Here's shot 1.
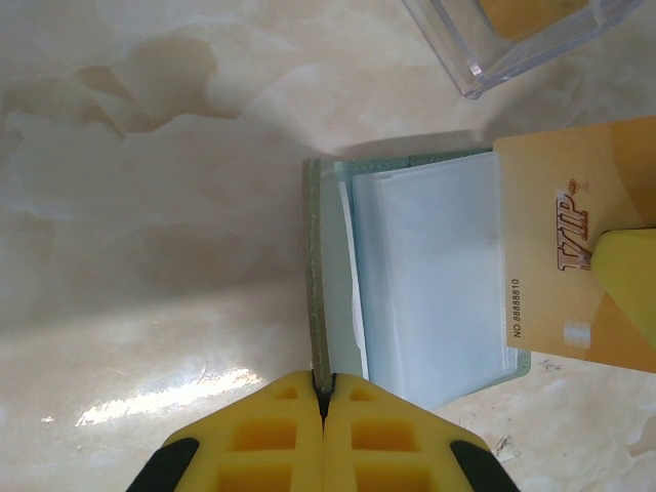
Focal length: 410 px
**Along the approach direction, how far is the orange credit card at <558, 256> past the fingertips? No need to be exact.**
63 millimeters

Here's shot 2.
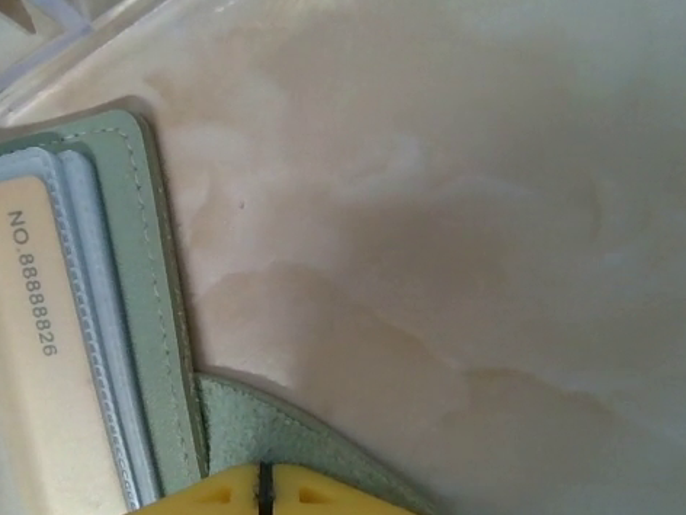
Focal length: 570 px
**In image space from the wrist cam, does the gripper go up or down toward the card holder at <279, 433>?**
Up

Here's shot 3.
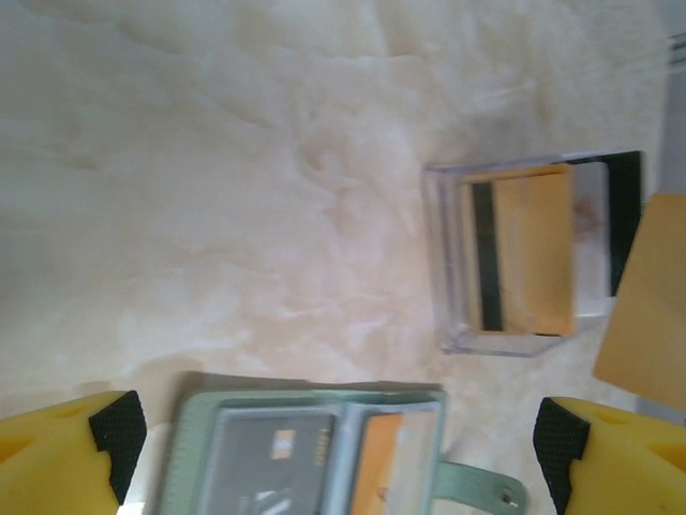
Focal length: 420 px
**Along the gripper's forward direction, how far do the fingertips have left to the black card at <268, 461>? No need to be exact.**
40 millimeters

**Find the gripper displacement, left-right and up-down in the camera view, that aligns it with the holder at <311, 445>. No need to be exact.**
Left 11 millimeters, down 71 millimeters

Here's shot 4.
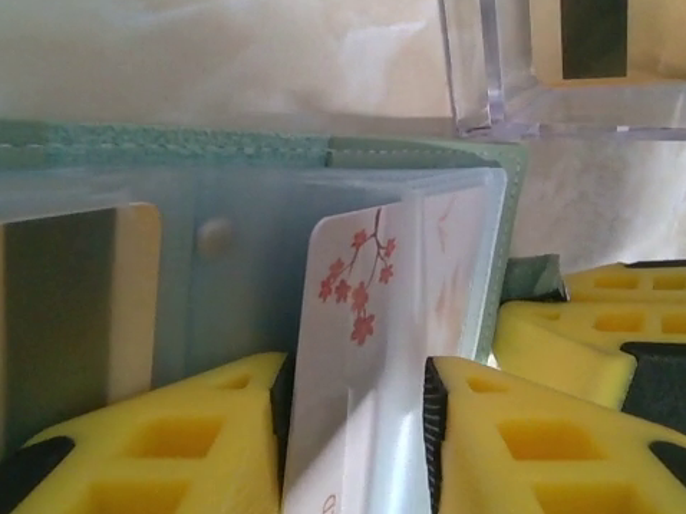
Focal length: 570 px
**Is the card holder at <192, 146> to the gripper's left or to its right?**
Left

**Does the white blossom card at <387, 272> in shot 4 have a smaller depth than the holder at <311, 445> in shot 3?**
Yes

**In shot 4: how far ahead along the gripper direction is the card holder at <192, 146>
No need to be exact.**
6 millimeters

